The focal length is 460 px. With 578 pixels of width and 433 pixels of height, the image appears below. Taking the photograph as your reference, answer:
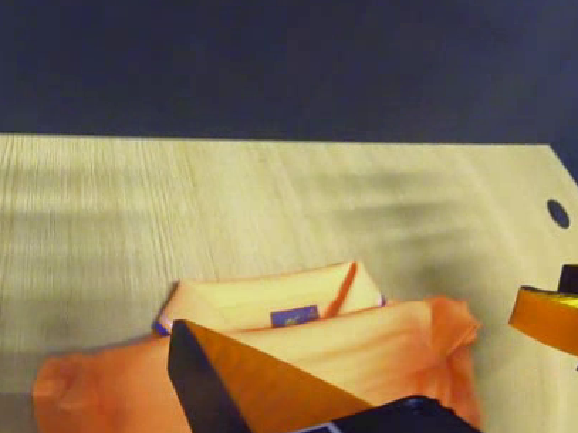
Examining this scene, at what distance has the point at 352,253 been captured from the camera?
1.394 ft

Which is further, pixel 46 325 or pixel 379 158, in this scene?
pixel 379 158

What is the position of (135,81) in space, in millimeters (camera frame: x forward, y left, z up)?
(345, 123, 127)

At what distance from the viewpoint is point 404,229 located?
1.544 ft

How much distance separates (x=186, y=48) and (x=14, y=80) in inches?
5.69

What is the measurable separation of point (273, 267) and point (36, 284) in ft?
0.622

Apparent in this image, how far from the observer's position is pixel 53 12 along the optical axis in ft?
0.835

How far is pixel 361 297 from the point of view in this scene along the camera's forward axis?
1.237ft

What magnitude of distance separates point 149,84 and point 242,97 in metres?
0.090

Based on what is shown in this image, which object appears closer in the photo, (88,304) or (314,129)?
(88,304)

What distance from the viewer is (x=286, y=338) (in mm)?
329

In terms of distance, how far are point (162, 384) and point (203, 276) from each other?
0.351ft

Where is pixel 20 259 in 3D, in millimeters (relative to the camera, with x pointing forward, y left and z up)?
(295, 195, -42)

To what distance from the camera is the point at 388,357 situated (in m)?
0.345

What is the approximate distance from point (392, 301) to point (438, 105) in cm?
26.4

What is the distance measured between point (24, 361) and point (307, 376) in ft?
0.721

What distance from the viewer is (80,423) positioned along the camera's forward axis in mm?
238

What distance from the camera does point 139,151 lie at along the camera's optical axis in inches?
16.19

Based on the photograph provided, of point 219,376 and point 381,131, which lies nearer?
point 219,376

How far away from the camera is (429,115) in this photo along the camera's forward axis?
53.3cm

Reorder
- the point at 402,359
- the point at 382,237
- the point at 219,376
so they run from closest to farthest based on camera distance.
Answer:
the point at 219,376 → the point at 402,359 → the point at 382,237

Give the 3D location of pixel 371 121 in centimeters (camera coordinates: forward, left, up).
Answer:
(50.5, -9.9, 11.3)

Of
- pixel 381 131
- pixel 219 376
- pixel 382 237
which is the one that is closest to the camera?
pixel 219 376
